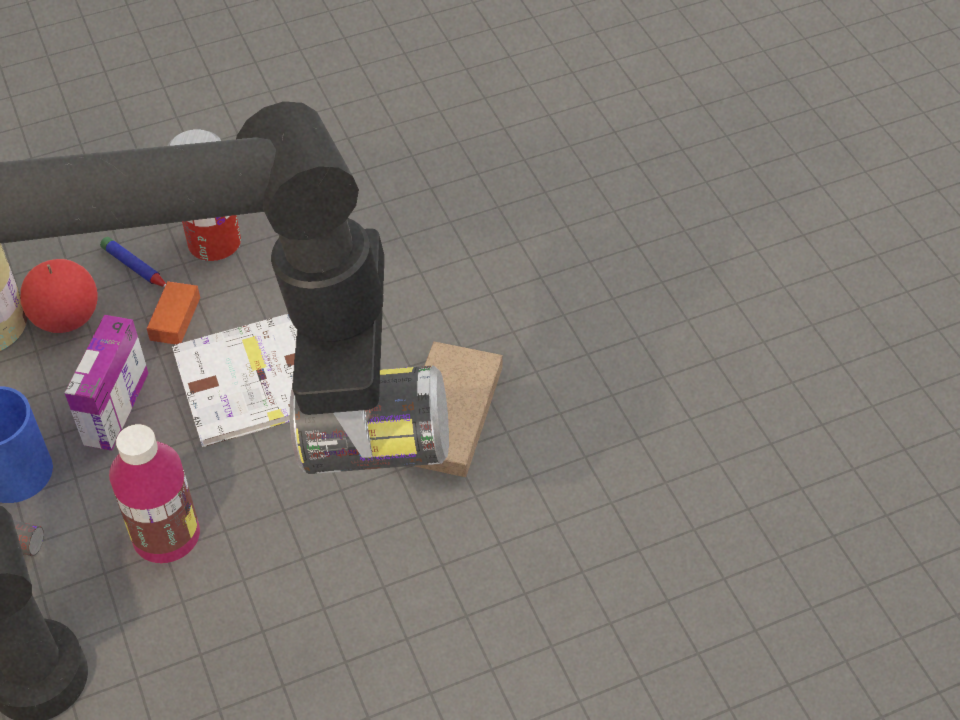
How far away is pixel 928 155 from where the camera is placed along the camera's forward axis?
1574 millimetres

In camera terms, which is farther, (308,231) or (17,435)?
(17,435)

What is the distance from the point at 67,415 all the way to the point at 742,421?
615mm

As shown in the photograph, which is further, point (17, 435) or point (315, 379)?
point (17, 435)

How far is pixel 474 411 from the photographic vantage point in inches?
52.93

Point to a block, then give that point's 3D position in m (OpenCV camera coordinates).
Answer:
(173, 313), at (-0.291, -0.044, 1.423)

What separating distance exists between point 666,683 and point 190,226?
24.86 inches

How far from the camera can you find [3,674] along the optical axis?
3.839 ft

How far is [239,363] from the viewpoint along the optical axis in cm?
139.5

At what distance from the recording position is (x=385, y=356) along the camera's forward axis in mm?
1412

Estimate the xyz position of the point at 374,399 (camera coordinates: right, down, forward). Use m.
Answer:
(-0.070, 0.026, 0.999)

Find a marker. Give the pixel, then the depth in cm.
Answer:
(132, 261), 147.5 cm

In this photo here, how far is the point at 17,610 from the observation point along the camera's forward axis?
107.0cm

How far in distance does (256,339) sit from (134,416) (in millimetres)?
134

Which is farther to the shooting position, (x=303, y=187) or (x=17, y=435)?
(x=17, y=435)

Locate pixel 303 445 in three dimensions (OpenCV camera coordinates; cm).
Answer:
(-13.0, 6.3, 110.4)

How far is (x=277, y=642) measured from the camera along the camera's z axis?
1.22 metres

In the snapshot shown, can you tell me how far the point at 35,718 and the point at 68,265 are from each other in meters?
0.44

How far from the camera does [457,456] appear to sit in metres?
1.31
